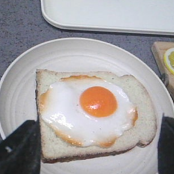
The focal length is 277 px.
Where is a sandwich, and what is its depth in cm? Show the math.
Position in the image: (93, 109)
Edges: (38, 116), (153, 106)
Apparent span = sqrt((153 - 38)^2 + (116 - 106)^2) = 115 px
True span: about 13.4 cm
Distance = focal length * true span / apparent span = 277 * 13.4 / 115 = 32.3 cm
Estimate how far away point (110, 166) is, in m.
0.287
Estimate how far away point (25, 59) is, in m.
0.324
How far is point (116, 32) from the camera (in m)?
0.431
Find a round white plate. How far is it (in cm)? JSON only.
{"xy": [87, 52], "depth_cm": 36.9}
